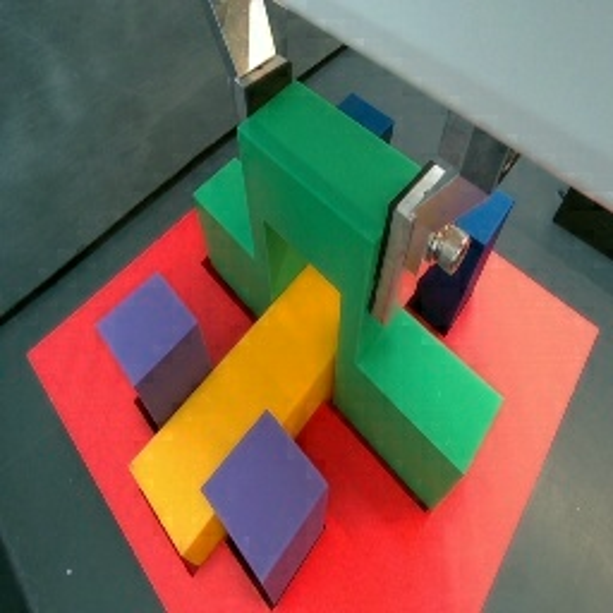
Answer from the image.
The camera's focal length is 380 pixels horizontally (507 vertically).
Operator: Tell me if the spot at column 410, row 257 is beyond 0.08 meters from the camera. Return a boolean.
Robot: True
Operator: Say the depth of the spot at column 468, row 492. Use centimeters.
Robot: Relative to the camera, the spot at column 468, row 492 sits at a depth of 17.3 centimeters.
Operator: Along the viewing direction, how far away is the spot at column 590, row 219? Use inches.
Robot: Seen from the camera, the spot at column 590, row 219 lies at a depth of 11.8 inches.
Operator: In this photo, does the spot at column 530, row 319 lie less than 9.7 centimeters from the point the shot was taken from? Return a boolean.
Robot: False
